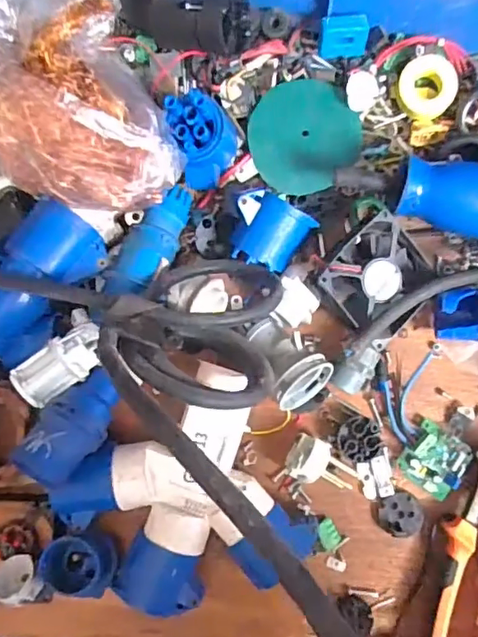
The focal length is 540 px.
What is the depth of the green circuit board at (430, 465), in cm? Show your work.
Opposite edges: (452, 431), (419, 488)
Real size ≈ 5.4 cm
Size in the image = sqrt((452 - 419)^2 + (488 - 431)^2) = 66 px
Depth = focal length * real size / size in the image = 540 * 5.4 / 66 = 44.2 cm
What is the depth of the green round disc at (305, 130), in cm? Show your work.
Opposite edges: (305, 78), (305, 195)
Real size ≈ 9.7 cm
Size in the image = 195 - 78 = 117 px
Depth = focal length * real size / size in the image = 540 * 9.7 / 117 = 44.8 cm
